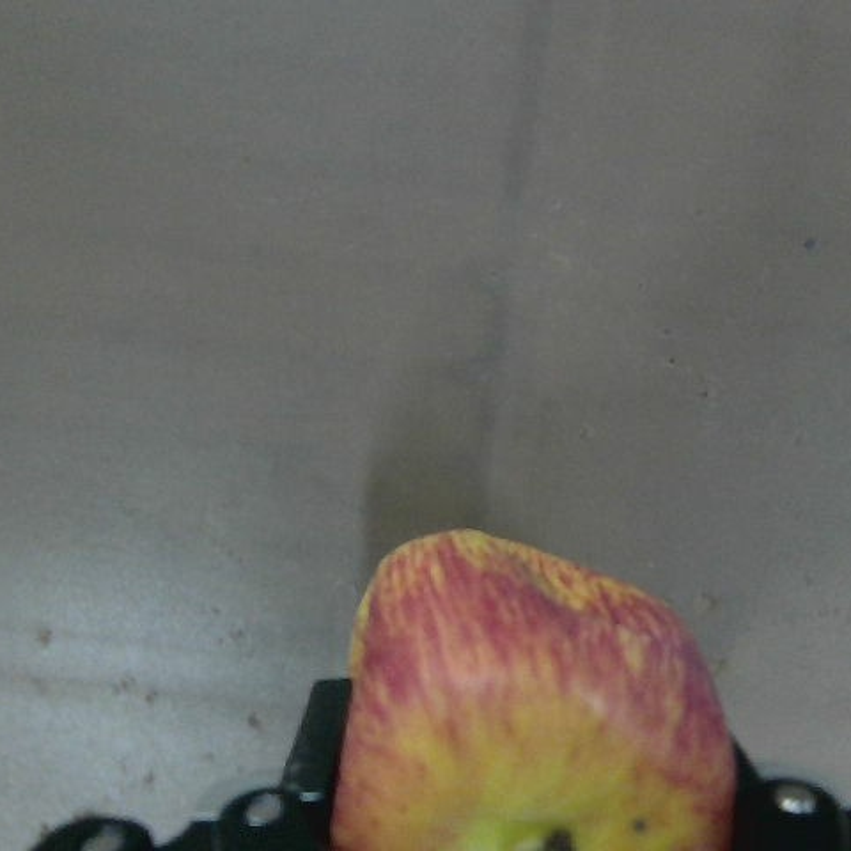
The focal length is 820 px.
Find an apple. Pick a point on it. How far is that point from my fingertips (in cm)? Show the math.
Where the fingertips would meet: pixel (502, 724), depth ≈ 16.0 cm
Apple: pixel (534, 710), depth ≈ 11.6 cm
Forward = object depth − fingertip depth = 11.6 − 16.0 = -4.4 cm
Right of the fingertips ≈ 0.1 cm
Down from the fingertips ≈ -1.8 cm
Straight-line distance = √(forward² + right² + down²) = √((-4.4)² + 0.1² + (-1.8)²) = 4.8 cm
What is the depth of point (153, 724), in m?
0.17
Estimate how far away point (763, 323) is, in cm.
17.1
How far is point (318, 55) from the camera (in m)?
0.17
